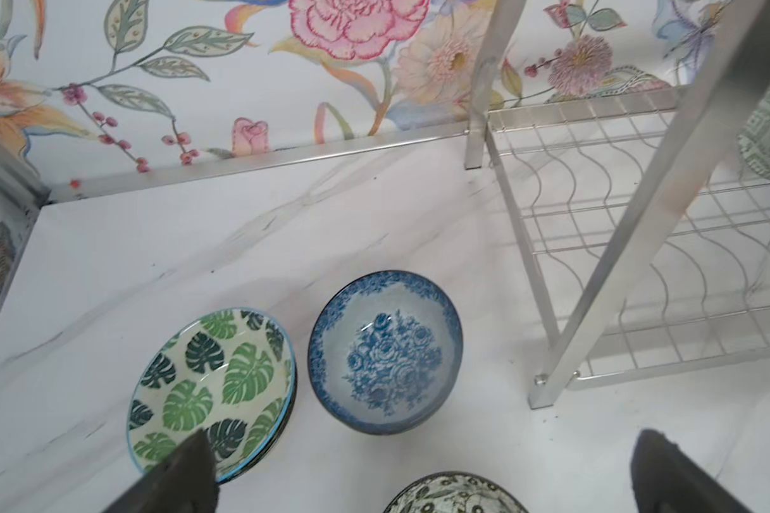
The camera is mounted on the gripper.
(1) Should the end effector go left or right so it's aligned with the blue floral bowl at pixel (387, 342)? Format: JSON
Solution: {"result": "left"}
(2) From the fingertips, how far forward (along the gripper axis) is the blue floral bowl at pixel (387, 342), in cm? Format: JSON
Solution: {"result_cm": 21.8}
(3) How far into the scene is the leaf bowl at pixel (218, 381), counting from the camera, in cm? Format: JSON
Solution: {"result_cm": 35.5}
(4) Which way is the leaf bowl at pixel (218, 381) from the fingertips, left or right, and how far, in cm? Format: JSON Positive means right.
Solution: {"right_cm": -17.2}
